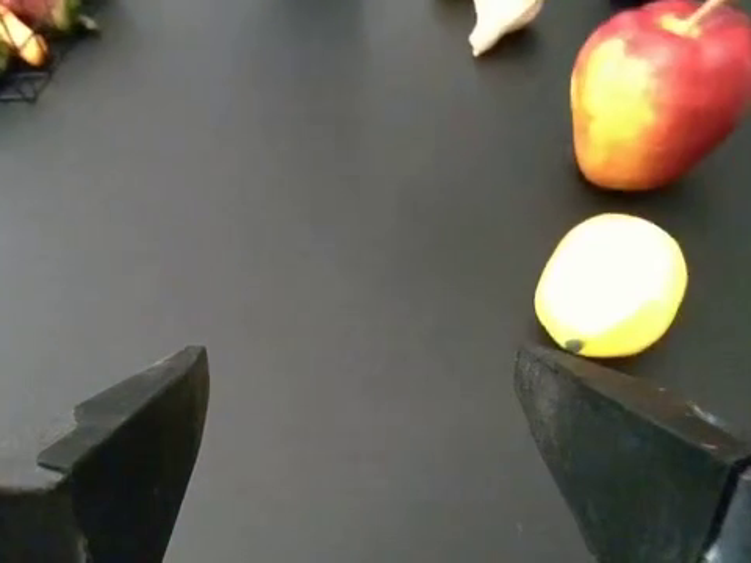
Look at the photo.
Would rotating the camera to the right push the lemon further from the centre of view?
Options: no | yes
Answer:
no
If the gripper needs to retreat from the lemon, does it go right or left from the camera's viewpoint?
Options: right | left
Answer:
left
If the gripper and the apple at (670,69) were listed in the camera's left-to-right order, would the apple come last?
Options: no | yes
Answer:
yes
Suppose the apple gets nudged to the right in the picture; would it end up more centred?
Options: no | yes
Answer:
no
